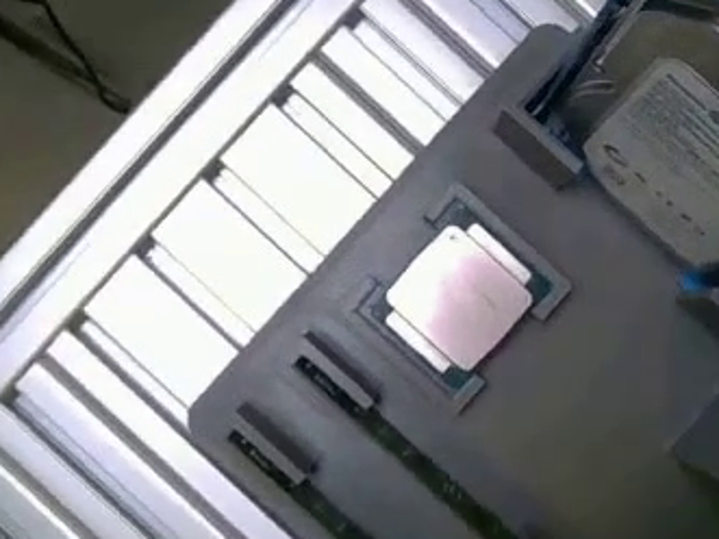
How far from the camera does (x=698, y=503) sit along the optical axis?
12.20 inches

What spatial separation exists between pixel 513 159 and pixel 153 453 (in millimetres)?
179

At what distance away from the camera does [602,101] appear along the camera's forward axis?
250 millimetres

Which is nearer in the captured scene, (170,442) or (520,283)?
(520,283)

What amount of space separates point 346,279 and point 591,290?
9.2 cm

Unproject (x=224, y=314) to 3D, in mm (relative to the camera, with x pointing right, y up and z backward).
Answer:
(-52, -18, -336)

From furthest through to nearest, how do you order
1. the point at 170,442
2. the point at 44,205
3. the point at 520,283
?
1. the point at 44,205
2. the point at 170,442
3. the point at 520,283

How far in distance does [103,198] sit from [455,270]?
0.462 feet

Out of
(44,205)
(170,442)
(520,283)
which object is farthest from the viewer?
(44,205)

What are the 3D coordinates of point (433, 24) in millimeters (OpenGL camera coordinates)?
(29, 94, -337)

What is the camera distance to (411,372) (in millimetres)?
310

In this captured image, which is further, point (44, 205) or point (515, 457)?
point (44, 205)

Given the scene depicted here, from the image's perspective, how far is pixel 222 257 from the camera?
1.099 ft

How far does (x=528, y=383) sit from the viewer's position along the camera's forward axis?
31.6 cm

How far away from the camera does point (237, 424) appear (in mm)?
301

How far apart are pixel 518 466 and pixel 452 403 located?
0.120ft

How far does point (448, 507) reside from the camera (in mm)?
315

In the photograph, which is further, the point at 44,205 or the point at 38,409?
the point at 44,205

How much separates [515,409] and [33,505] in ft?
0.629

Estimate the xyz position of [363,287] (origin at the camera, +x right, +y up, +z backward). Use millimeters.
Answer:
(2, -7, -312)

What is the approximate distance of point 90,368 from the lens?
0.336 metres

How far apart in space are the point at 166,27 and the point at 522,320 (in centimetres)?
100.3

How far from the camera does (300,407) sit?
322mm
